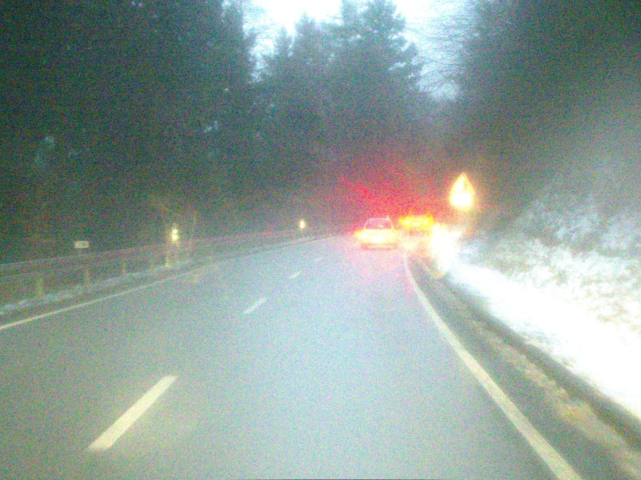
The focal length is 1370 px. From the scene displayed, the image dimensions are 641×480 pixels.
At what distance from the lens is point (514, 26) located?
147ft

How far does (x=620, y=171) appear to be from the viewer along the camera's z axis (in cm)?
2499

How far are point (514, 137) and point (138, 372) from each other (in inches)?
1331

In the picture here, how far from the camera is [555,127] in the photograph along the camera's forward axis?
147ft

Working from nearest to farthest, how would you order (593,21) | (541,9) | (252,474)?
1. (252,474)
2. (593,21)
3. (541,9)

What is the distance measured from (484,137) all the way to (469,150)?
2.19 ft

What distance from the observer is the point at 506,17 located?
4458 cm

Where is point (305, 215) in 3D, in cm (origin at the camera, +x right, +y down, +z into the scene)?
(-90, -143, 7995)

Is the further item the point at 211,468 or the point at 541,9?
the point at 541,9

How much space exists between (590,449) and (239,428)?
7.96ft

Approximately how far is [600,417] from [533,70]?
3557 centimetres

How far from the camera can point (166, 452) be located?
8704 millimetres

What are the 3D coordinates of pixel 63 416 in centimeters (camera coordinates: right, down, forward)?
(-192, 131, 1026)

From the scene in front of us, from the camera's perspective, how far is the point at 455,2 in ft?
178

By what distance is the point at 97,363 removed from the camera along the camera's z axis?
13834 millimetres

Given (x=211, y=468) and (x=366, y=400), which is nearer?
(x=211, y=468)

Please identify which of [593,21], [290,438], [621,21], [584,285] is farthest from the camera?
[593,21]

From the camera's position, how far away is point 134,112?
4757 centimetres

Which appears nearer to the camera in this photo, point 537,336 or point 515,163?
point 537,336

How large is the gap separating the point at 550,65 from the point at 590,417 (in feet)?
116

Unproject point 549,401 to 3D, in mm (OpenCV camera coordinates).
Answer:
(1865, 1310, 11158)

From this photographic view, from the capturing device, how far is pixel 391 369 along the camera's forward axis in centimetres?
1344

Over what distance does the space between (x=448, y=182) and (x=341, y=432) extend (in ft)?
119
